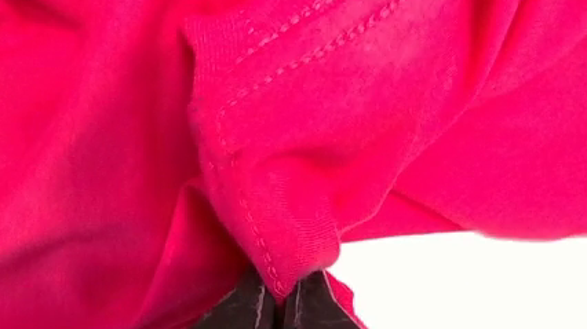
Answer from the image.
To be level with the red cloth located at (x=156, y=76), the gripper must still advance 0.03 m.
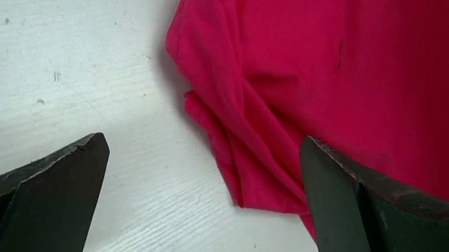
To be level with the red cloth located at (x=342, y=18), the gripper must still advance 0.17 m.
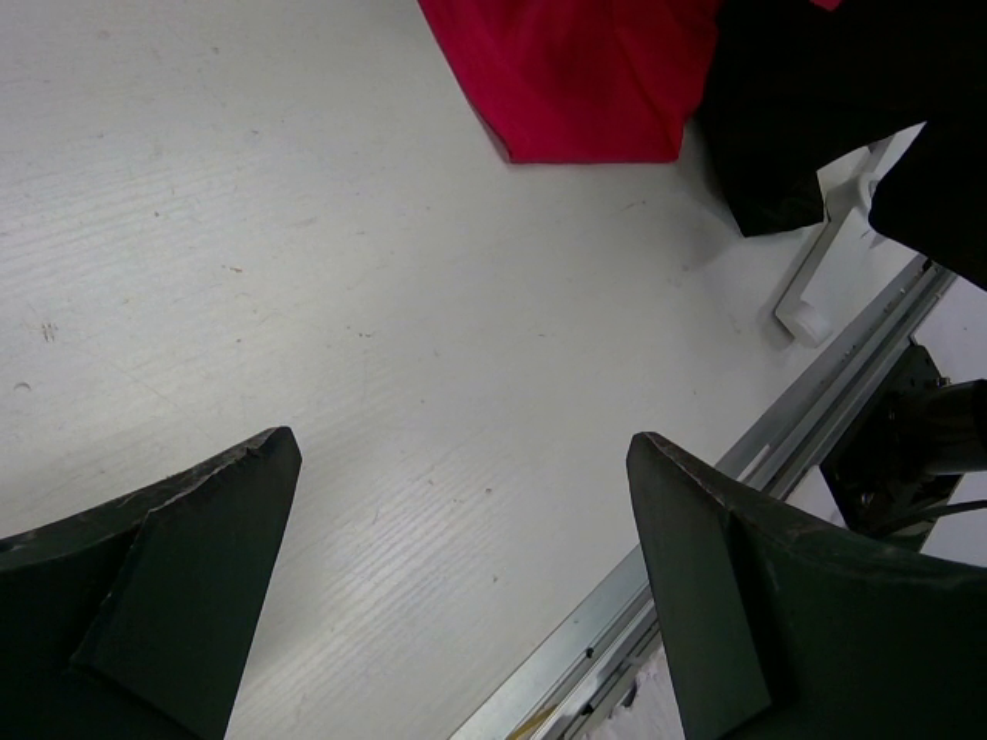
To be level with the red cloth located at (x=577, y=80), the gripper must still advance 0.28 m.
